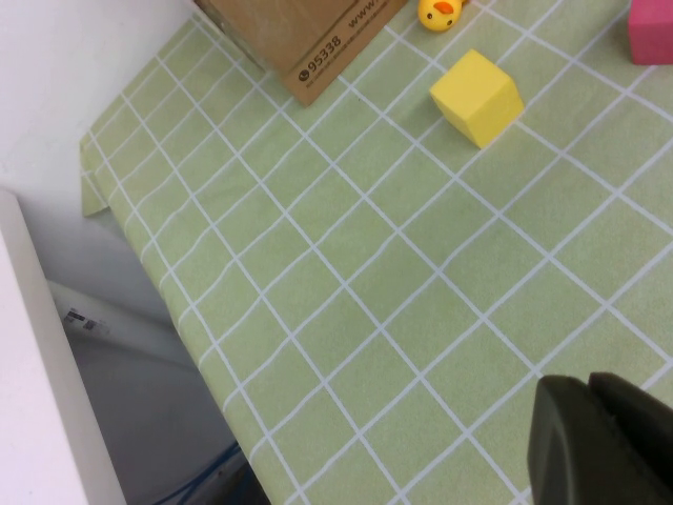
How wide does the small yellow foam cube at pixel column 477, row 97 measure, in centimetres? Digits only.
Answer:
4.9
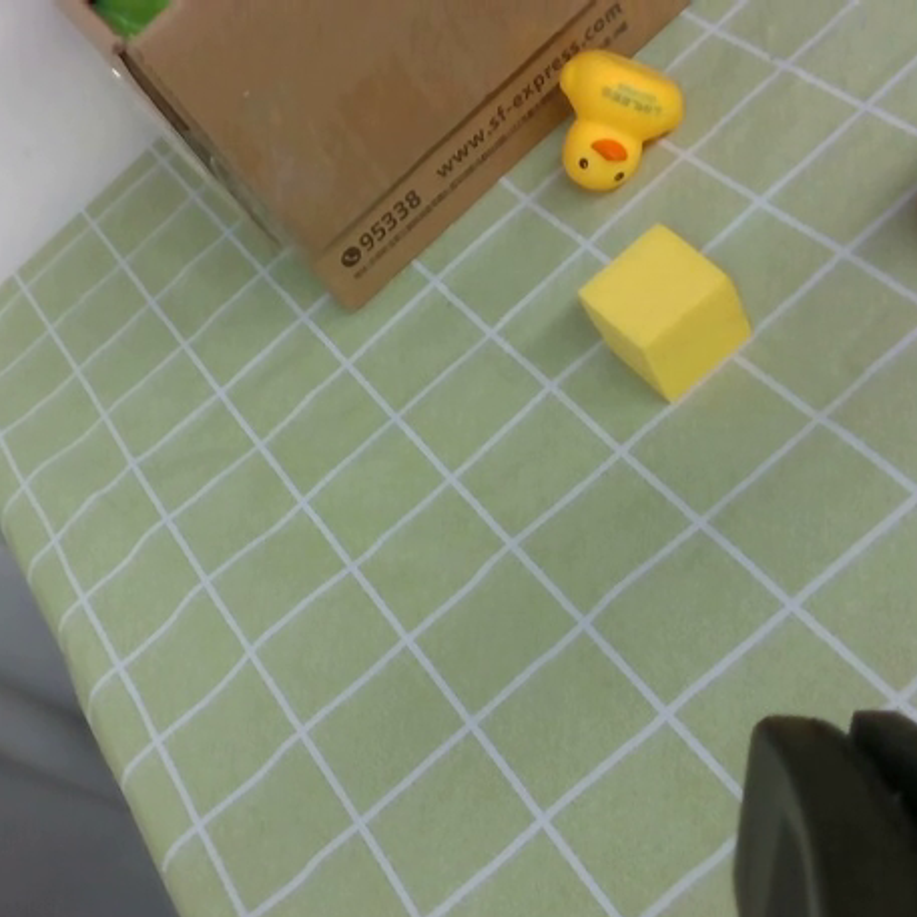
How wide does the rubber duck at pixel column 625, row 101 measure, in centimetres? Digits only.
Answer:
3.8
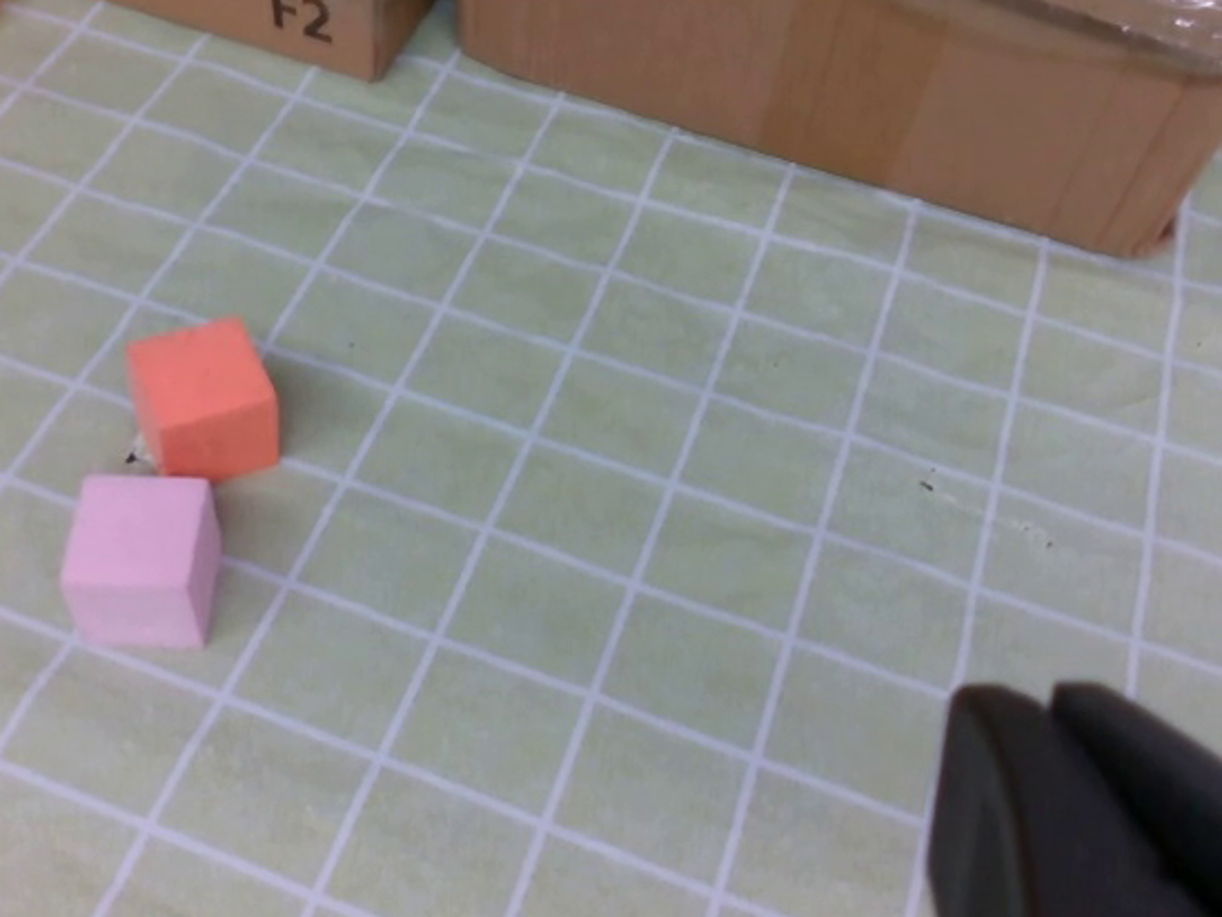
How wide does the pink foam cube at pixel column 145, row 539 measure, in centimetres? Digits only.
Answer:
4.5
